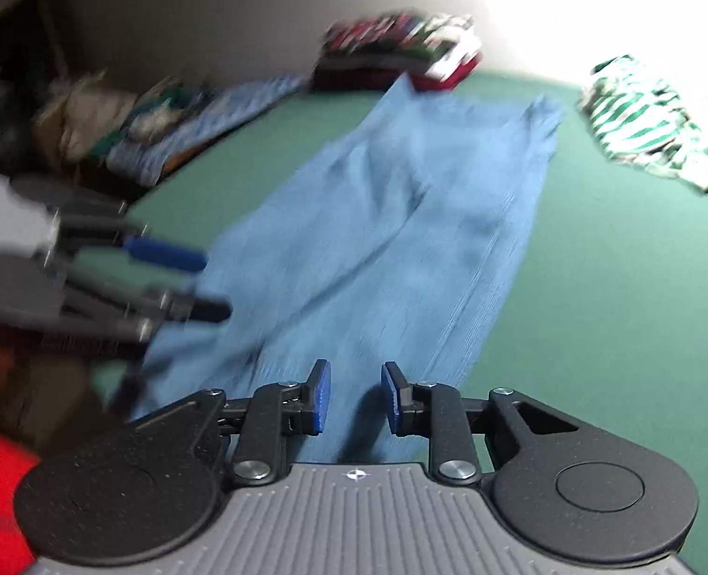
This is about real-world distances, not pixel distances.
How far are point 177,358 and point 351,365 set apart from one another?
0.107 metres

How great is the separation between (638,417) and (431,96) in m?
0.475

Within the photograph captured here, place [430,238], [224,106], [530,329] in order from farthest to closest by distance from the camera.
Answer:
[224,106] > [430,238] > [530,329]

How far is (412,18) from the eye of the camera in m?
0.441

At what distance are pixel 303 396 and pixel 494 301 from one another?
0.433 feet

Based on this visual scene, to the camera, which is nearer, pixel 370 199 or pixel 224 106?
pixel 370 199

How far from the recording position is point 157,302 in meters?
0.142

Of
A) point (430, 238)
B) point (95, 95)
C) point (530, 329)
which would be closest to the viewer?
point (530, 329)

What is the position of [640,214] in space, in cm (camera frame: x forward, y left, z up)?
(24.3, -27.1, 6.8)

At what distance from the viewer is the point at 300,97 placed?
0.591 meters

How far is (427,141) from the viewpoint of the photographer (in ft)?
1.027

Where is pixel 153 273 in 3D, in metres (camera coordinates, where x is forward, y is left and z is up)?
(0.295, 0.191, 0.013)

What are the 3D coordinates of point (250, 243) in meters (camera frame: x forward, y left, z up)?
(0.252, 0.077, 0.033)

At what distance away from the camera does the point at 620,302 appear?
0.190 m

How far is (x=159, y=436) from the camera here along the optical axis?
0.062m

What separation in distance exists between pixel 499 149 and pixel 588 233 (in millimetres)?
116

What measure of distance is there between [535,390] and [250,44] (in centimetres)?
107.0

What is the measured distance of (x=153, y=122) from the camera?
71.3 cm

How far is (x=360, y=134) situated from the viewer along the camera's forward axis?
1.151 feet

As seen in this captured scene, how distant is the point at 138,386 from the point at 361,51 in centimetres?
55.0

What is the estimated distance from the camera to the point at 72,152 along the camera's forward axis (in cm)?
81.4

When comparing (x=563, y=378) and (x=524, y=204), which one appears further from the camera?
(x=524, y=204)

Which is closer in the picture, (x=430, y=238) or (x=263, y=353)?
(x=263, y=353)
